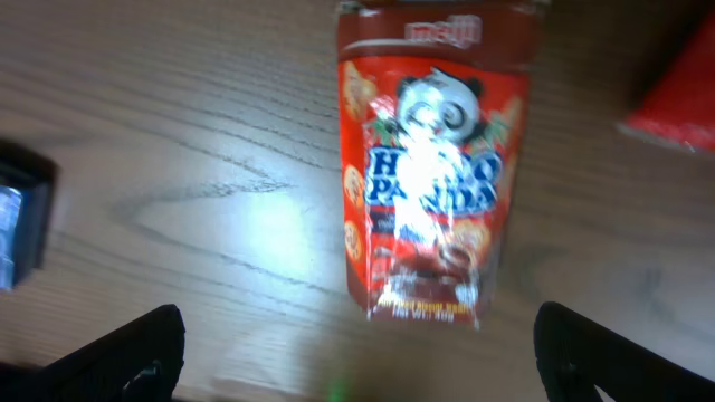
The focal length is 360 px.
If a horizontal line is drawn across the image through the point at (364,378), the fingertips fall above it.
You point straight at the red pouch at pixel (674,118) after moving 5 inches to the right and 2 inches up.
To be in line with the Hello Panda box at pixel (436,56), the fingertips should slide 1 inch to the right.
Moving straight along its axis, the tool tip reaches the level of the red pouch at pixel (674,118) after 3 inches.
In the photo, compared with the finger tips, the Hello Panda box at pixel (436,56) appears higher.
